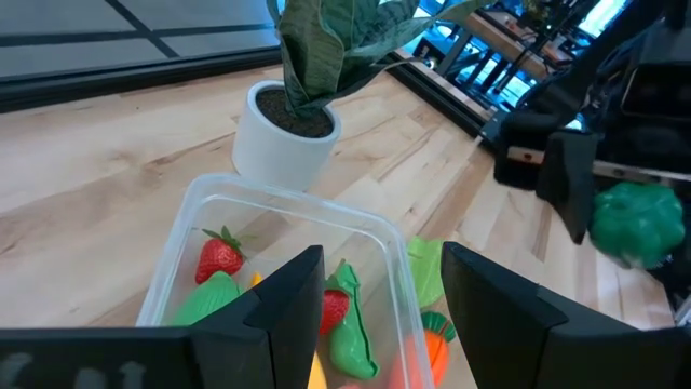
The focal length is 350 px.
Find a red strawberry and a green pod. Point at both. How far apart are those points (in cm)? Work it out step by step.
Red strawberry: pixel (337, 302), depth: about 25.8 cm
Green pod: pixel (351, 354), depth: about 24.5 cm
Difference in the image plane: about 3.5 cm
Depth difference = 25.8 - 24.5 = 1.3 cm
Distance = sqrt(difference in the image plane^2 + depth difference^2) = sqrt(3.5^2 + 1.3^2) = 3.7 cm
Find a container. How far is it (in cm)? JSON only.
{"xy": [282, 220], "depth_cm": 27.6}
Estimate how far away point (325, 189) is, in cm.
39.3
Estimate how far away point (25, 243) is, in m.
0.227
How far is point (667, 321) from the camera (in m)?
0.536
